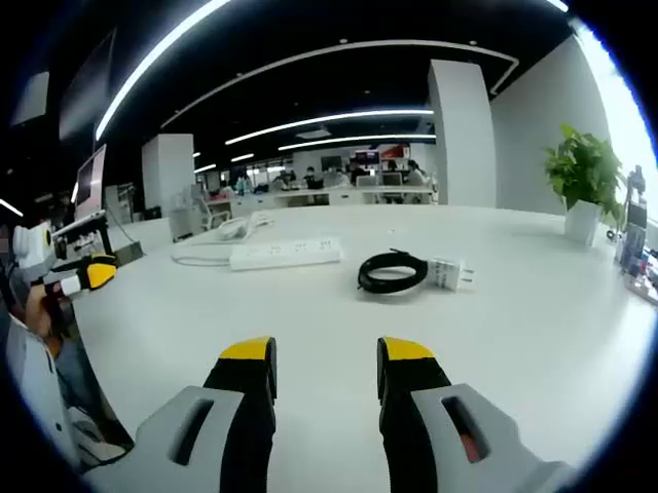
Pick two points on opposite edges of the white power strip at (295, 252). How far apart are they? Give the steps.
Real span ~ 20.5 cm
Edge pixels: (230, 258), (342, 249)
Span in pixels = sqrt((342 - 230)**2 + (258 - 249)**2) = 112 px
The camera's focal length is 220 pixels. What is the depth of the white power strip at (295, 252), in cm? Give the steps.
Distance = focal length * real span / span in pixels = 220 * 20.5 / 112 = 40.3 cm
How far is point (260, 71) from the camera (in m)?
2.352
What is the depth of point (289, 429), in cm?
9.7
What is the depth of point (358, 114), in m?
4.007
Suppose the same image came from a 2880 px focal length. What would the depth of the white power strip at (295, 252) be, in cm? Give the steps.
Distance = focal length * real span / span in pixels = 2880 * 20.5 / 112 = 527.1 cm
